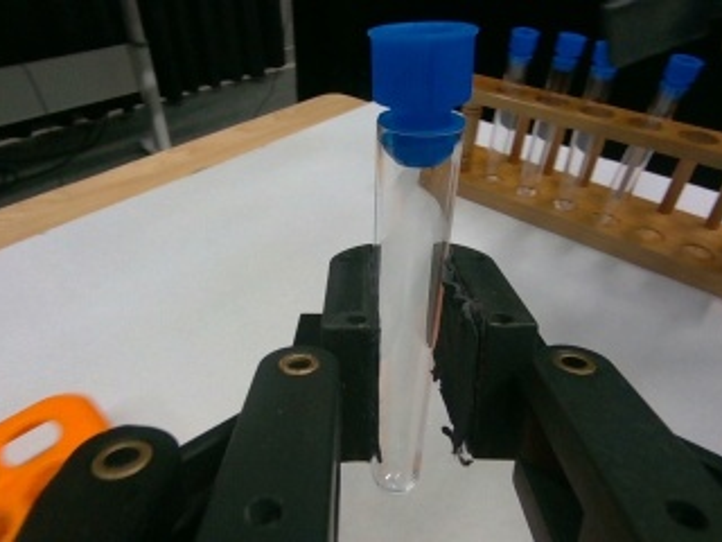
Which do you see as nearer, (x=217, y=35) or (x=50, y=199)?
(x=50, y=199)

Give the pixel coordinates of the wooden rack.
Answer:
(673, 213)

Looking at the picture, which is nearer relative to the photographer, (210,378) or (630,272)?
(210,378)

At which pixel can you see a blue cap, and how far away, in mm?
[423, 86], 58 mm

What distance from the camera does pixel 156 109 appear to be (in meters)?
1.659

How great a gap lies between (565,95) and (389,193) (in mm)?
319

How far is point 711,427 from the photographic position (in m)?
0.232

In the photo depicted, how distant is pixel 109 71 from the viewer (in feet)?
5.128

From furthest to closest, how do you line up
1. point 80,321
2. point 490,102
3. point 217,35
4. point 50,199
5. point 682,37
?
point 217,35 > point 50,199 > point 490,102 > point 80,321 > point 682,37

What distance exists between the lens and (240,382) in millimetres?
247

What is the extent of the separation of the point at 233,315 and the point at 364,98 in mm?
1190

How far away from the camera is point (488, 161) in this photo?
39.4 centimetres

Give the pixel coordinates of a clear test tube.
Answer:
[414, 281]

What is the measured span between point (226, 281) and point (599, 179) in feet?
1.040

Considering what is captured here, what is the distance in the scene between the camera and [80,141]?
1865 millimetres

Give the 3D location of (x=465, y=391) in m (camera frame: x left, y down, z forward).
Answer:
(-0.017, 0.019, 0.078)

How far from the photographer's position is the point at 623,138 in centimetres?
30.2

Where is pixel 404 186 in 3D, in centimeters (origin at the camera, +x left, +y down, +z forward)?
(-0.6, -1.1, 6.6)

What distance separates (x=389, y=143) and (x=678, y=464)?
4.8 cm

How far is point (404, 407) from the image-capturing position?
0.301 feet
